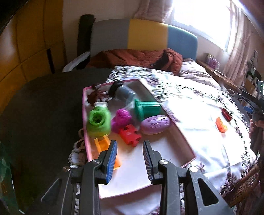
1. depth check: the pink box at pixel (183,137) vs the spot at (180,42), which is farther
the spot at (180,42)
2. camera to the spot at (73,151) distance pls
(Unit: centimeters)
18.2 centimeters
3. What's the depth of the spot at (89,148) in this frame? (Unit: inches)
7.0 inches
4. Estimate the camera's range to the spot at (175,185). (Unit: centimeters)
4.8 centimeters
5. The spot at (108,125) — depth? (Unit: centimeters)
19.5 centimeters
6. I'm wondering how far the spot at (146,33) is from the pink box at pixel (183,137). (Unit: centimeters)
95.7 centimeters
